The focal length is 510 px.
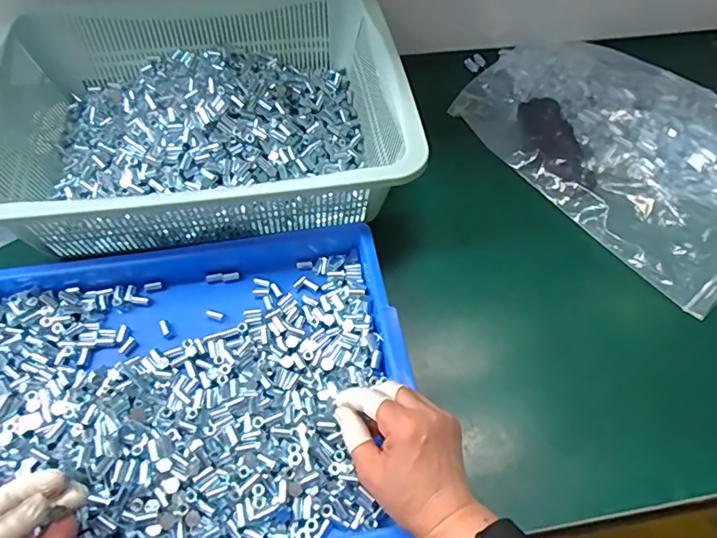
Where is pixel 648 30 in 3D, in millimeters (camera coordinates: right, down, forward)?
(463, -381, 804)

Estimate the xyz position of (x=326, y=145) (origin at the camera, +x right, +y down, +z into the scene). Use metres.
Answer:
(-0.037, -0.145, 0.599)

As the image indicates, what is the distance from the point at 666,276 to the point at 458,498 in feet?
1.136

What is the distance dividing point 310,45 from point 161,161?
0.879ft

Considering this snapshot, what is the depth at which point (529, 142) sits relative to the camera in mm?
634

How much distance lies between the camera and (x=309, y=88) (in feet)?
2.160

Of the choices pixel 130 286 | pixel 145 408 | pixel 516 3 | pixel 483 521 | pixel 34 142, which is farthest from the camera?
pixel 516 3

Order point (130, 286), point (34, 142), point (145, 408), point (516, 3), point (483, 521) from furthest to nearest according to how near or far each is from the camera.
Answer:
point (516, 3) → point (34, 142) → point (130, 286) → point (145, 408) → point (483, 521)

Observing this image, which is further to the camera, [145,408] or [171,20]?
[171,20]

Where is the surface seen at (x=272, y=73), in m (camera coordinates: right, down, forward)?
(-0.110, -0.248, 0.646)

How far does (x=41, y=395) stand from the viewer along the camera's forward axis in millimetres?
449

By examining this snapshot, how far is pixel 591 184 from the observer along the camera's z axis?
601 millimetres

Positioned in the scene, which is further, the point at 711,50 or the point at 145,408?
the point at 711,50

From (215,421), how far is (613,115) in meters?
0.602

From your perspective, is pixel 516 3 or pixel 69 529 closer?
pixel 69 529

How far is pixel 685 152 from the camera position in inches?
24.96

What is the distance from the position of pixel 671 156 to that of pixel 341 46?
43.8cm

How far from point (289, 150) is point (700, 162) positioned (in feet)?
1.655

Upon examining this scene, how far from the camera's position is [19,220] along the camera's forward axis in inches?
16.70

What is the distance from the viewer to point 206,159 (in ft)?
1.724

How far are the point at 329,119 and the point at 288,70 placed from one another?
101 millimetres

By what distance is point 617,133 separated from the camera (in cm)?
64.6

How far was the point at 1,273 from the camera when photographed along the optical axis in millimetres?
483
